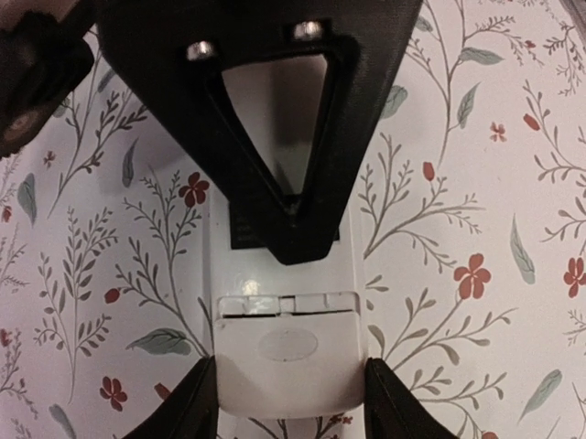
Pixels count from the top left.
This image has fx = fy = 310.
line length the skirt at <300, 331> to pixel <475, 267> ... no skirt in this image
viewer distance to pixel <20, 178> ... 14.4 centimeters
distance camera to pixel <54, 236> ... 13.3 centimeters
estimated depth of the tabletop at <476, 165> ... 12.0 centimeters
